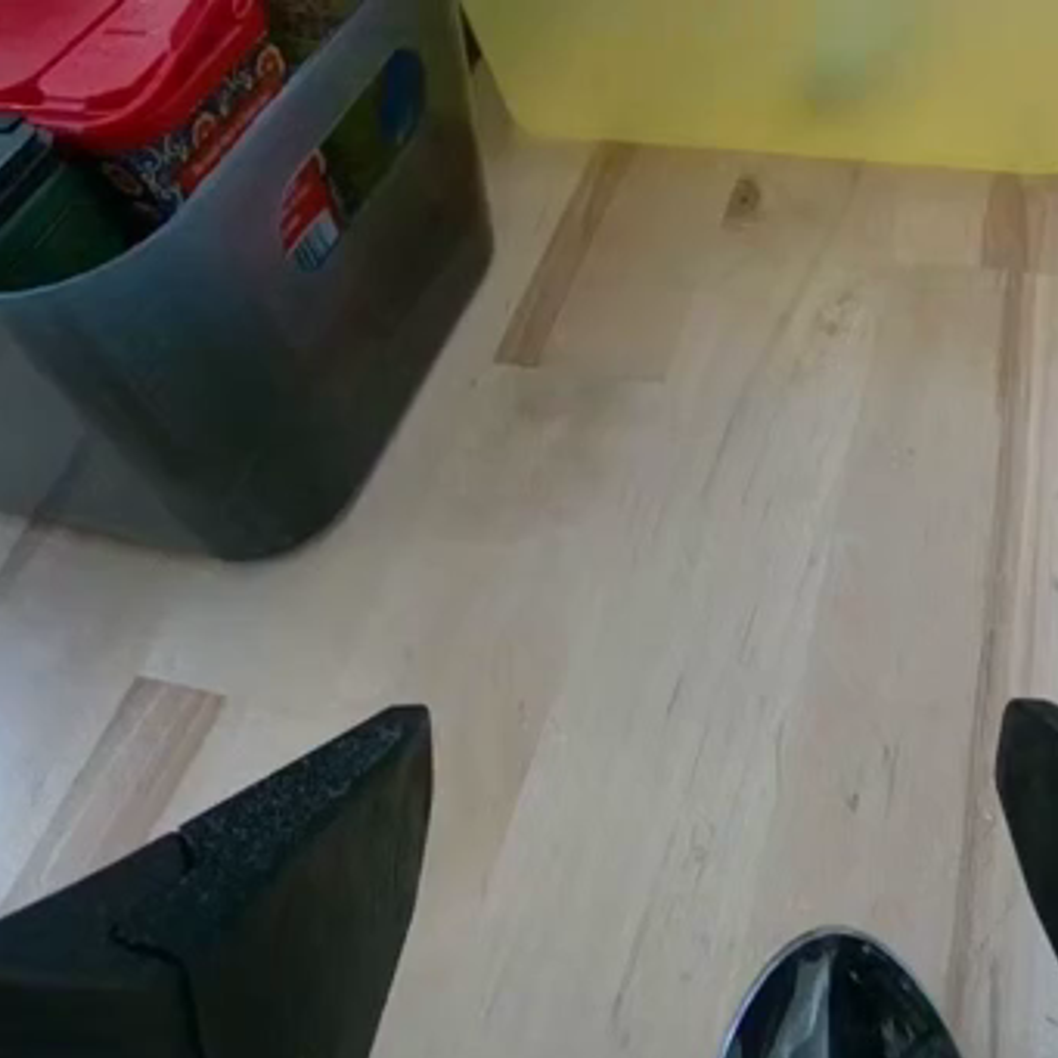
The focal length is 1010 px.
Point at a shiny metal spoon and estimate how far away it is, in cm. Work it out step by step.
Pixel: (842, 1050)
Opposite edges: (733, 1023), (944, 1023)
Size in pixels = 944 - 733 = 211 px
Physical size ≈ 2.7 cm
Depth = focal length × physical size / size in pixels = 1010 × 2.7 / 211 = 12.9 cm
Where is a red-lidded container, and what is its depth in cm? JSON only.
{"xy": [144, 79], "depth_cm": 17.1}
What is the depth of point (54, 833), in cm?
18.7
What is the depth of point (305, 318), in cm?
19.4
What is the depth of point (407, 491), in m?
0.222
